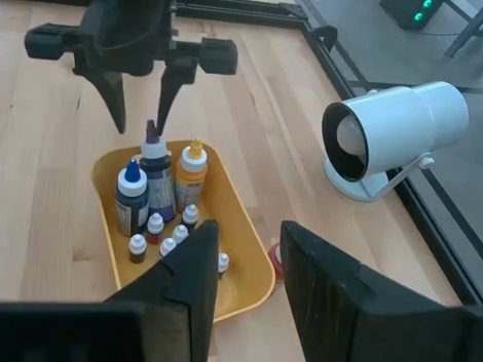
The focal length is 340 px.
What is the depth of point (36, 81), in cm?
51.3
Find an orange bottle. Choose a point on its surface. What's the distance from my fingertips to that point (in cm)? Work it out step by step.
Where the fingertips would meet: pixel (253, 240), depth ≈ 10.9 cm
Orange bottle: pixel (191, 165), depth ≈ 36.3 cm
Forward = object depth - fingertip depth = 36.3 - 10.9 = 25.4 cm
Right of the fingertips ≈ -4.2 cm
Down from the fingertips ≈ -3.8 cm
Distance = sqrt(forward^2 + right^2 + down^2) = sqrt(25.4^2 + (-4.2)^2 + (-3.8)^2) = 26.0 cm
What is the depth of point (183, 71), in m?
0.304
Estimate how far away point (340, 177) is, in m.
0.506
